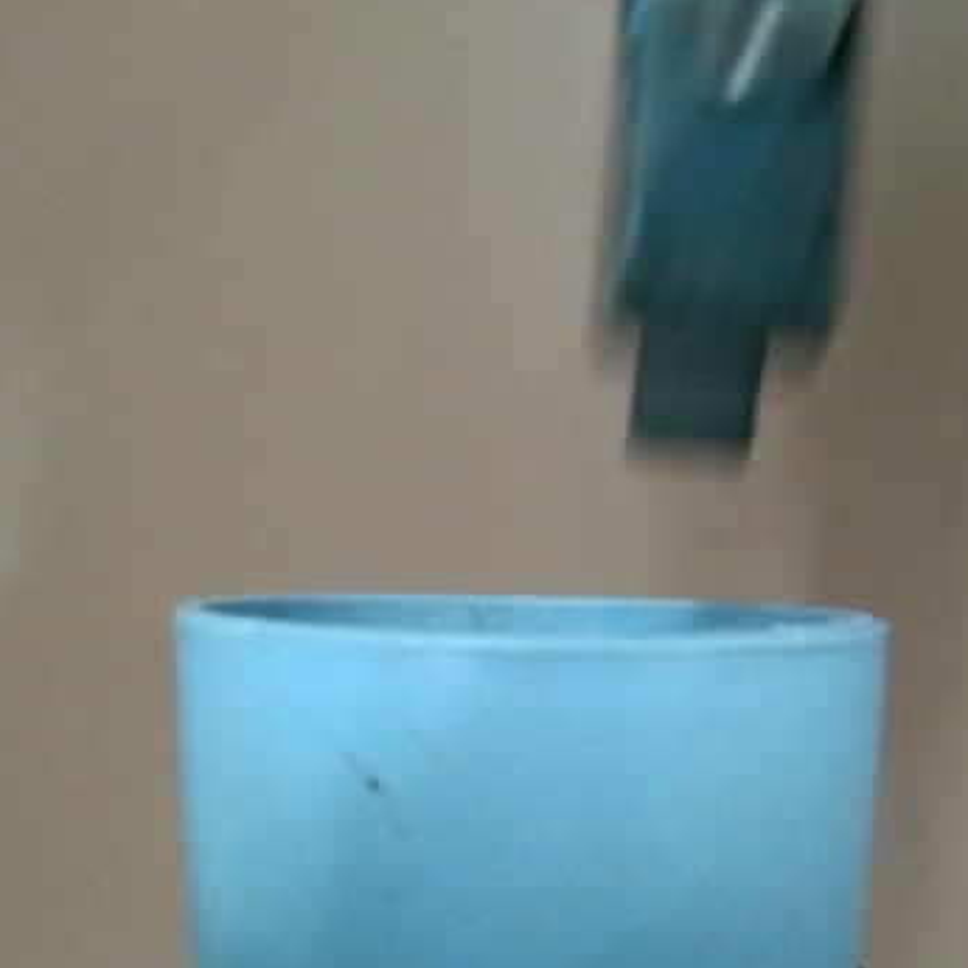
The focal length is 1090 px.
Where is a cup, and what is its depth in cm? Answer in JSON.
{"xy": [531, 854], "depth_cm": 9.3}
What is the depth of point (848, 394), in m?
0.541
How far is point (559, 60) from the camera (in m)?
0.544
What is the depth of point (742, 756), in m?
0.097
